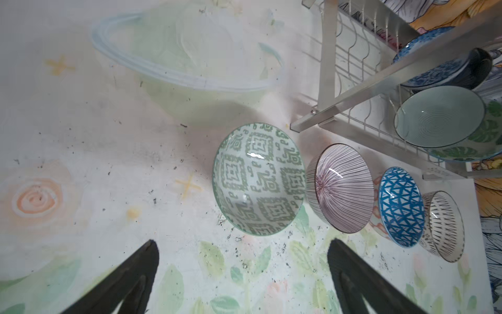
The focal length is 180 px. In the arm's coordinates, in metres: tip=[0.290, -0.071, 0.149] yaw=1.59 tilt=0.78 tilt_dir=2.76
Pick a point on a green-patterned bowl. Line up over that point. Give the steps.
Green-patterned bowl: at (258, 169)
Where the gripper would land: (202, 221)
Error right in the image ≈ 0.075 m
Error up in the image ≈ 0.064 m
Image right, in the arm's axes = (cos(yaw), sin(yaw)) = (cos(1.59), sin(1.59)) = (-0.019, 1.000)
Image up, in the arm's axes = (-sin(yaw), cos(yaw)) = (-1.000, -0.019)
Move = error right · image right + error up · image up = 0.075 · (-0.019, 1.000) + 0.064 · (-1.000, -0.019) = (-0.065, 0.074) m
New position = tip + move = (0.290, -0.071) + (-0.065, 0.074) = (0.225, 0.003) m
Length of the move = √((-0.065)² + 0.074²) = 0.098 m
Lined up already (within 0.02 m)? 0.098 ≥ 0.02, so no
